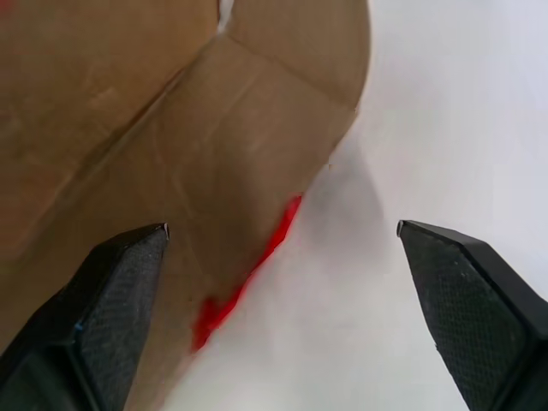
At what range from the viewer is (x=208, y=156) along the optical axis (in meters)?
0.12

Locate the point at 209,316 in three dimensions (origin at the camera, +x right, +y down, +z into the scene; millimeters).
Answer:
(-18, 34, 101)

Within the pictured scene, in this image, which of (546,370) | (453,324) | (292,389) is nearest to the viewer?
(546,370)

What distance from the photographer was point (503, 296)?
6.1 cm

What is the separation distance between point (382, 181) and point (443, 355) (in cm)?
6.3

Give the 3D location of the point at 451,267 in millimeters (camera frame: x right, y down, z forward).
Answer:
(41, 15, 75)

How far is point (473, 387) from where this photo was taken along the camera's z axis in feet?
0.22

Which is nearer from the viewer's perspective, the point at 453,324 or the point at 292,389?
the point at 453,324

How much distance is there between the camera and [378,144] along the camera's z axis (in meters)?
0.13

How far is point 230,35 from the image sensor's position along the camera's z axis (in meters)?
0.14

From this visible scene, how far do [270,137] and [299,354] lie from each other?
0.07 metres

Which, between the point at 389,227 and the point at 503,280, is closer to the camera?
the point at 503,280

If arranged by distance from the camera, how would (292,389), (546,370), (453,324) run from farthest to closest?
(292,389), (453,324), (546,370)

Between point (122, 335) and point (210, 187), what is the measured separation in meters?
0.06

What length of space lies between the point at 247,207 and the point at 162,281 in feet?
0.12

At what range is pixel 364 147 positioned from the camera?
0.413 ft

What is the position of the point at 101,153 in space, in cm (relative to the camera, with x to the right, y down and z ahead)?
(-5.7, -1.6, 11.5)

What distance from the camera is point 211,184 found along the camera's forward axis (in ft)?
0.38

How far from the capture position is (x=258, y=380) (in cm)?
10.3

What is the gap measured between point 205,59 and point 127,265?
92 millimetres

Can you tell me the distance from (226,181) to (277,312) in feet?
0.15

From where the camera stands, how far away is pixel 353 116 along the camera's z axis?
126mm

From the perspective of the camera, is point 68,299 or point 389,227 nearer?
point 68,299
